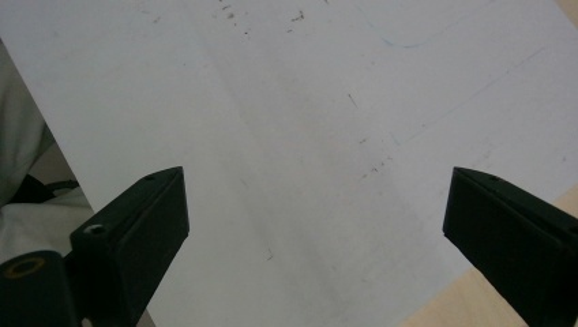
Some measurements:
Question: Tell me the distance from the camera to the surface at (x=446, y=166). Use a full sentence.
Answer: Looking through the camera, the surface at (x=446, y=166) is about 27.2 cm away.

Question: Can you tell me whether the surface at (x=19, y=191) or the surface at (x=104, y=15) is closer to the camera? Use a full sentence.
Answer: Between the surface at (x=19, y=191) and the surface at (x=104, y=15), the one that comes first in depth is the surface at (x=104, y=15).

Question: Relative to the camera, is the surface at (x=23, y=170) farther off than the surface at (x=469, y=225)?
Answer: Yes.

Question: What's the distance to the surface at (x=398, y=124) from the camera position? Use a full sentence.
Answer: The surface at (x=398, y=124) has a depth from the camera of 27.5 cm.

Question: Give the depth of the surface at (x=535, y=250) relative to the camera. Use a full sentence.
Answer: The range from the camera to the surface at (x=535, y=250) is 6.5 cm.

